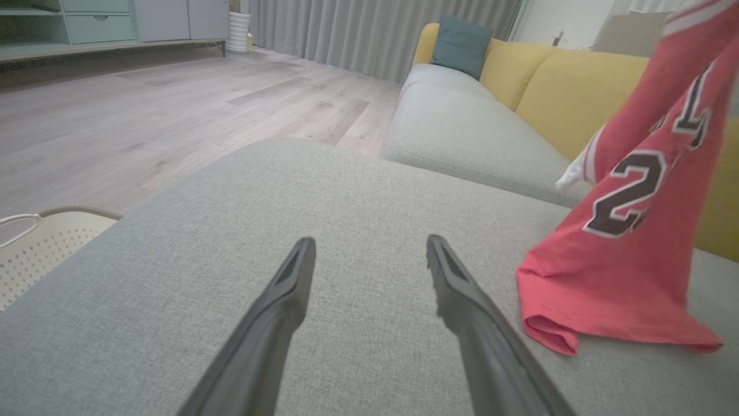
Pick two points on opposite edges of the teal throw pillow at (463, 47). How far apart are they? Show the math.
Physical span ~ 42.2 cm
Edge pixels: (437, 40), (484, 53)
Span in pixels = sqrt((484 - 437)**2 + (53 - 40)**2) = 49 px
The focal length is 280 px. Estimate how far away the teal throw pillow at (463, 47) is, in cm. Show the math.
Depth = focal length * physical span / span in pixels = 280 * 42.2 / 49 = 241.1 cm
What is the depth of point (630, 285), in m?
0.27
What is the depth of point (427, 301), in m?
0.24
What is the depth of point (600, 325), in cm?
23.9
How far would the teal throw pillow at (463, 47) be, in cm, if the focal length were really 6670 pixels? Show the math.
Depth = focal length * physical span / span in pixels = 6670 * 42.2 / 49 = 5744.4 cm
